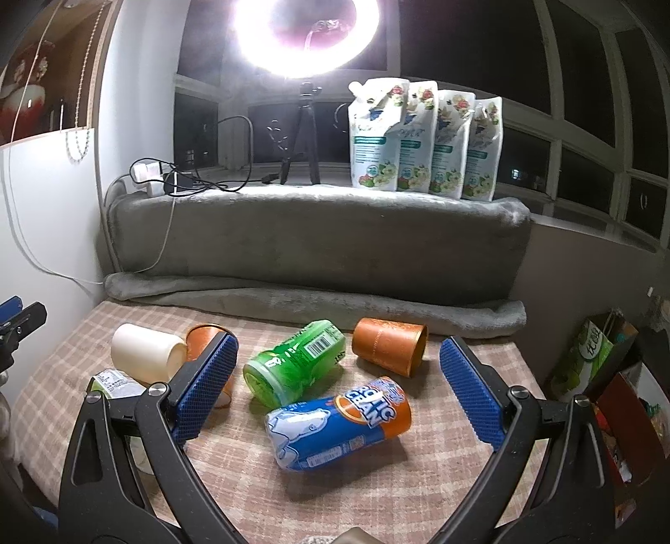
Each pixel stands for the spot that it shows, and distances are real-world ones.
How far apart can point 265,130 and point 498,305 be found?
1.148 metres

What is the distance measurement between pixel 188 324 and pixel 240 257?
0.149 meters

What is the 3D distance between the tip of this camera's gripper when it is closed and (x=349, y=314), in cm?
25.0

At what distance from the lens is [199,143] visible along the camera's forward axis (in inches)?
35.68

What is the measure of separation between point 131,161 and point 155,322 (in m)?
0.448

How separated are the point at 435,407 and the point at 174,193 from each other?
0.526 meters

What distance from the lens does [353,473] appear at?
18.2 cm

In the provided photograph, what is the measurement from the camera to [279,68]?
1.204 ft

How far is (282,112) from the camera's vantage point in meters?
1.009

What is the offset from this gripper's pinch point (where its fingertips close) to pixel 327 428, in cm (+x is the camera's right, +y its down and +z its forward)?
(-0.8, 9.6, 4.9)

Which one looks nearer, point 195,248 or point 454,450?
point 454,450

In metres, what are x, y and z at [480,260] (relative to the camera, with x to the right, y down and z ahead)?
(0.230, -0.006, 0.367)

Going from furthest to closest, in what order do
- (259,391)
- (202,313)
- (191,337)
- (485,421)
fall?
(202,313), (191,337), (259,391), (485,421)

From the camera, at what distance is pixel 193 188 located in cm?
40.8

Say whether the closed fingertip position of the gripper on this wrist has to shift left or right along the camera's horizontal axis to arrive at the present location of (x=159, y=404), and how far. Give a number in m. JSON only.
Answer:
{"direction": "left", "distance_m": 0.056}

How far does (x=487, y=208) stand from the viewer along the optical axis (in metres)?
0.345

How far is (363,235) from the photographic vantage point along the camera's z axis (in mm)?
375

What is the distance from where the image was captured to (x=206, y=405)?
0.078 meters

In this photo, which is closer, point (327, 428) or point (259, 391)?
point (327, 428)

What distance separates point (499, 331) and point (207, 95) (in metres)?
1.173

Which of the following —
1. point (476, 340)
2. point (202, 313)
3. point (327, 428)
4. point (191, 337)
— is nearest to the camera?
point (327, 428)

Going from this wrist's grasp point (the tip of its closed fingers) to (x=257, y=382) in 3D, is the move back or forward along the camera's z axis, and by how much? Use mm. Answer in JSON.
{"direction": "forward", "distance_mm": 108}

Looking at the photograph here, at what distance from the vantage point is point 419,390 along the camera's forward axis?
28.0cm

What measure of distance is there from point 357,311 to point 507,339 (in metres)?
0.256

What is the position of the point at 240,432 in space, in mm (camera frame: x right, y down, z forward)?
(-101, 178, 218)

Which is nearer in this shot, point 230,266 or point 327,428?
point 327,428

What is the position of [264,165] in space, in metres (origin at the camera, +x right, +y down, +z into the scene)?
(-0.338, -0.473, 1.130)
